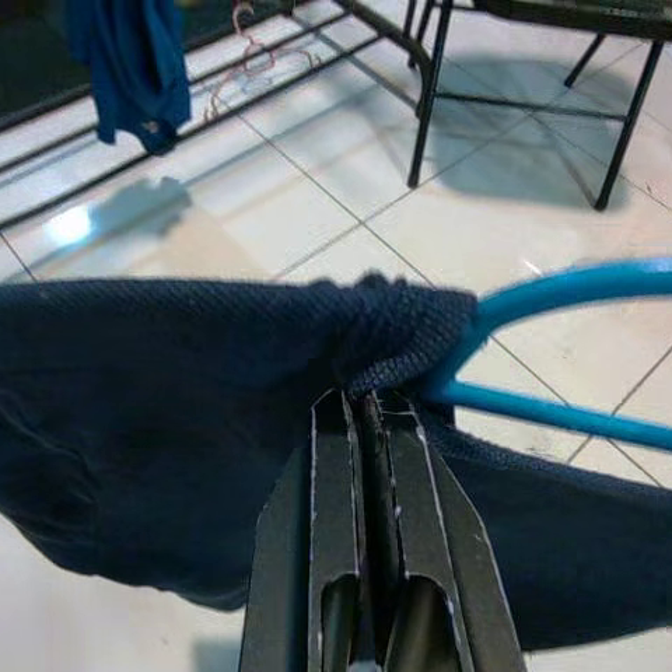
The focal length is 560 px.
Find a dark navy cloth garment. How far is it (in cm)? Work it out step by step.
Pixel: (129, 41)
Edges: (92, 79), (184, 69)
Size in the image = sqrt((184 - 92)**2 + (79 - 69)**2) = 93 px
Actual size ~ 12.5 cm
Distance from the camera = focal length * actual size / size in the image = 560 * 12.5 / 93 = 75.3 cm
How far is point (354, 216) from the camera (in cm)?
105.9
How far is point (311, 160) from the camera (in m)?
1.118
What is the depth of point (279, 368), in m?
0.100
